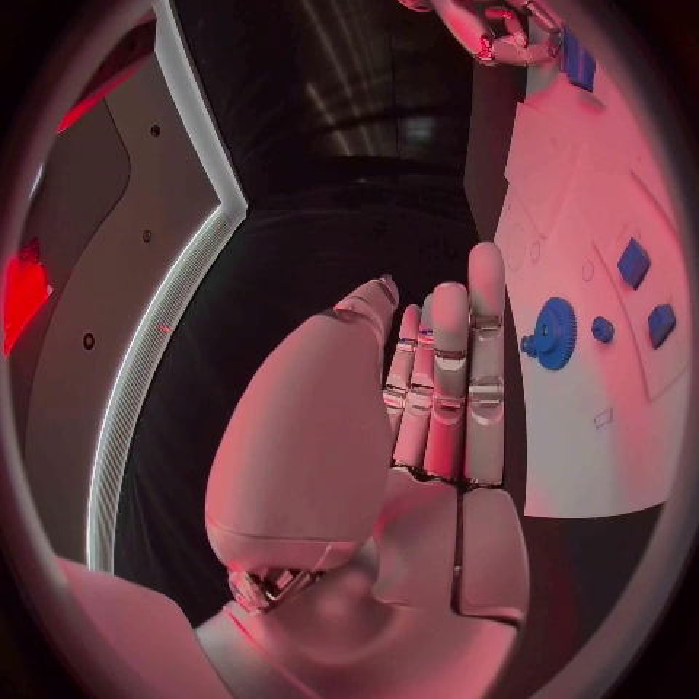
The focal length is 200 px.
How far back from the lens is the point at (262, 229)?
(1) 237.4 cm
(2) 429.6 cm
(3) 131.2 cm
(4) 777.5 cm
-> 3
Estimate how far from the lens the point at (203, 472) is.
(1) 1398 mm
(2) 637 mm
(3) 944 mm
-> 2
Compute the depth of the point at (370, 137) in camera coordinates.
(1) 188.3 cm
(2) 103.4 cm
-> 2
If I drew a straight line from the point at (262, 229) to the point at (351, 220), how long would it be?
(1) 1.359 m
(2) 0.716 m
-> 2
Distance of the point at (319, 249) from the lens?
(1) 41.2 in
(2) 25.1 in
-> 1
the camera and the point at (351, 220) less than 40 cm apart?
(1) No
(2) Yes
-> 1
